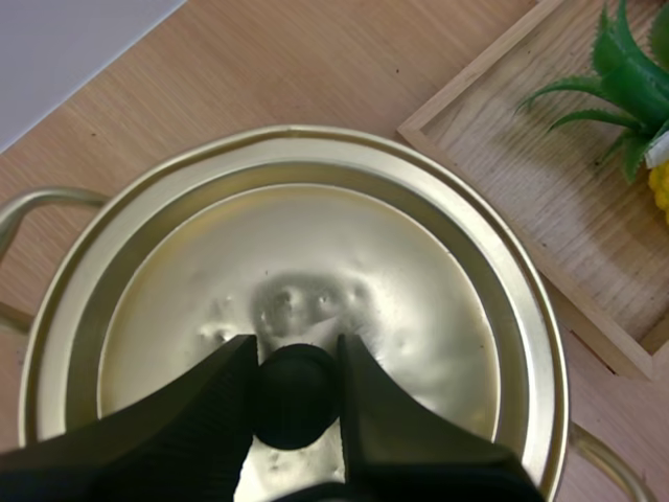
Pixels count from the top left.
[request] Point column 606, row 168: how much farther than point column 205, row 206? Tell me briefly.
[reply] Estimated 6.8 centimeters.
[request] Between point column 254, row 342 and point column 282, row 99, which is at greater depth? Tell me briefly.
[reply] Point column 282, row 99 sits farther back.
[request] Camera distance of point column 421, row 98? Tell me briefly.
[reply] About 22.1 centimeters from the camera.
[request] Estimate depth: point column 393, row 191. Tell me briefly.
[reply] Its depth is about 13.6 centimeters.
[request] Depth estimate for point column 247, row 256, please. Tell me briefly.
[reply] Looks like 13.4 centimeters.
